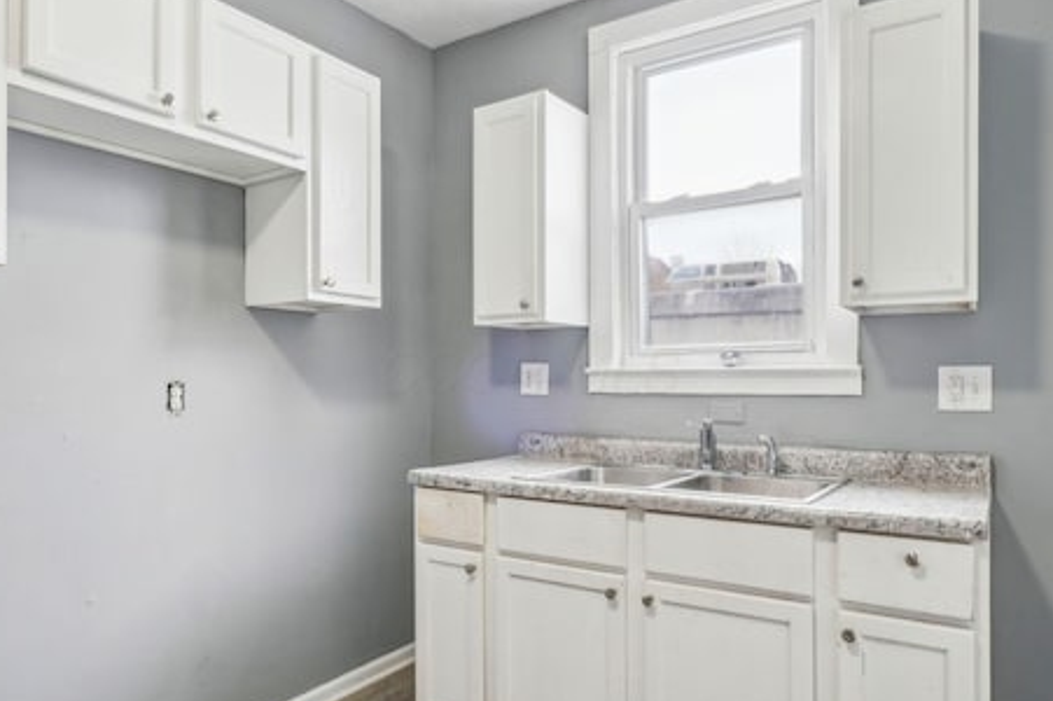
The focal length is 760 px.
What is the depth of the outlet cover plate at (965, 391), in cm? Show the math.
Edge pixels: (937, 388), (993, 388)
Actual size: about 15.7 cm
Size in pixels = 993 - 937 = 56 px
Depth = focal length * actual size / size in pixels = 760 * 15.7 / 56 = 213.1 cm
